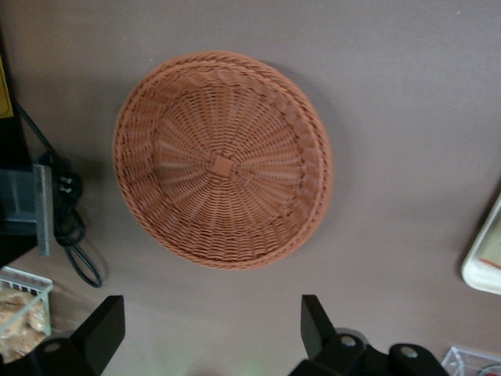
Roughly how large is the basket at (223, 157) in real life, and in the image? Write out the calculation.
True size ≈ 28.6 cm
Opposite edges: (142, 79), (304, 241)
Size in pixels = √((304 - 142)² + (241 - 79)²) = 229 px
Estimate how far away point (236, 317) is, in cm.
55.2
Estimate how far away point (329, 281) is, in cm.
48.8
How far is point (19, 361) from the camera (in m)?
0.095
